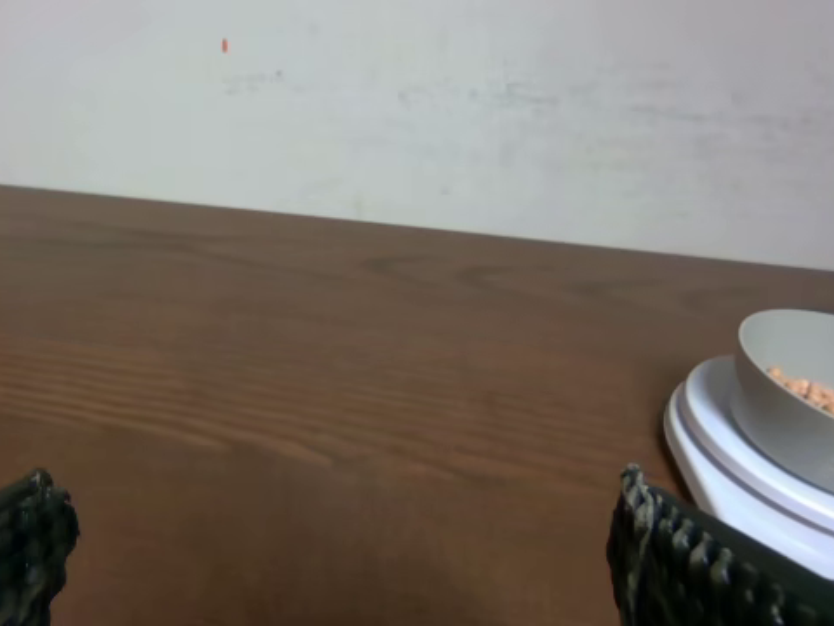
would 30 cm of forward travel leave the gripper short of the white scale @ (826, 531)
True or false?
False
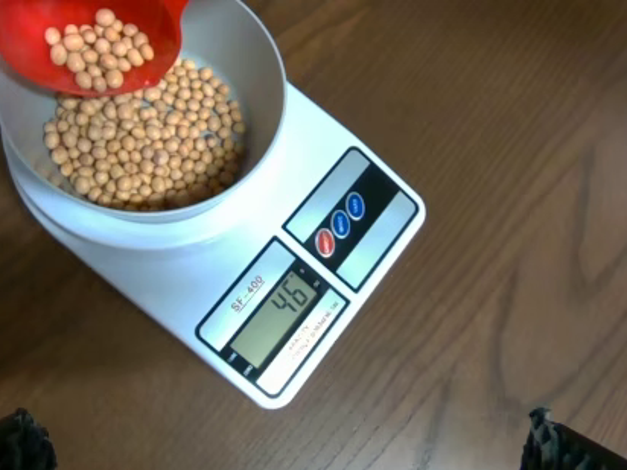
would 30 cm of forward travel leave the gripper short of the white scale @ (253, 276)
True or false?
False
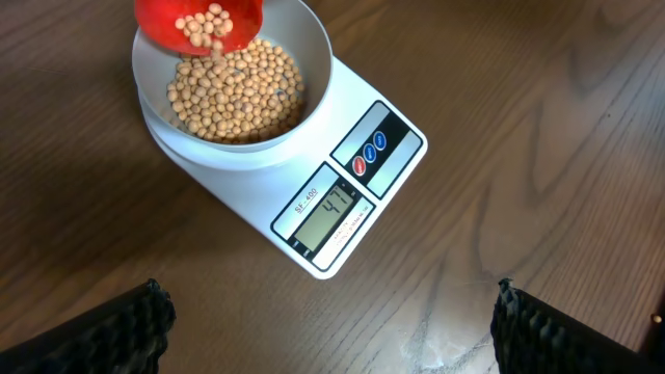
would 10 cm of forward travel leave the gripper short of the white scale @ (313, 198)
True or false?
True
